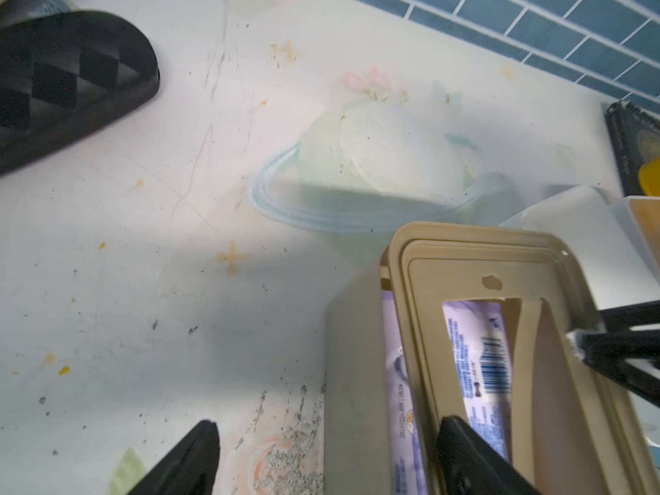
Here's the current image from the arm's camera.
Operator: Okay, how far behind the surface at <241, 366> does the surface at <328, 70> sit, in millimetres? No need to be exact. Leave out the unit.
Robot: 125
Operator: Which is closer to the camera if you compare the purple-printed tissue paper pack near <479, 356> and the surface at <248, 353>?
Robot: purple-printed tissue paper pack near <479, 356>
Operator: the depth at the surface at <487, 192>, in millimetres? No need to be exact. Leave out the unit.
Robot: 313
Operator: Which of these is closer to the viewer: the surface at <83, 327> or the surface at <494, 318>?
Robot: surface at <494, 318>
Operator: Work out how far the surface at <655, 333> is from the camera's viewpoint. (in millimetres) No need to be exact. Leave out the unit.
Robot: 113
